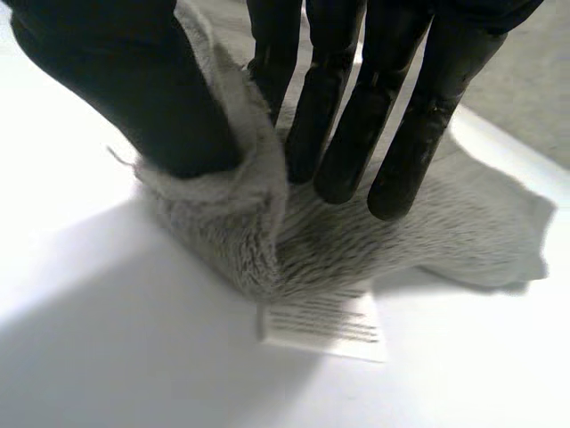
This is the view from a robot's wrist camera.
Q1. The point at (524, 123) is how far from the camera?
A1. The point at (524, 123) sits about 24.3 in away.

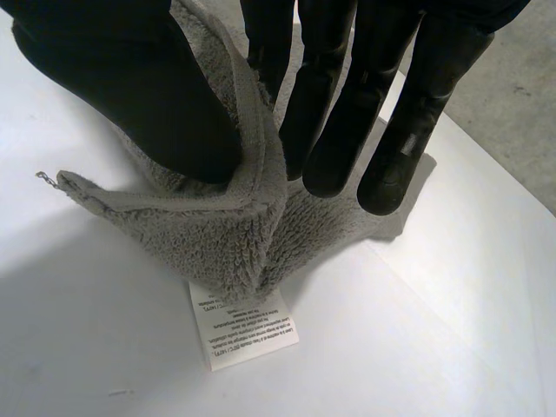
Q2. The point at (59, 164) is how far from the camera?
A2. The point at (59, 164) sits about 5.8 in away.

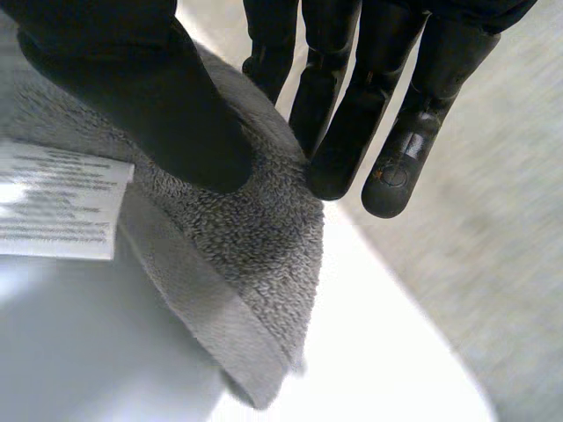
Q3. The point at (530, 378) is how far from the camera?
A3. The point at (530, 378) sits about 20.6 in away.

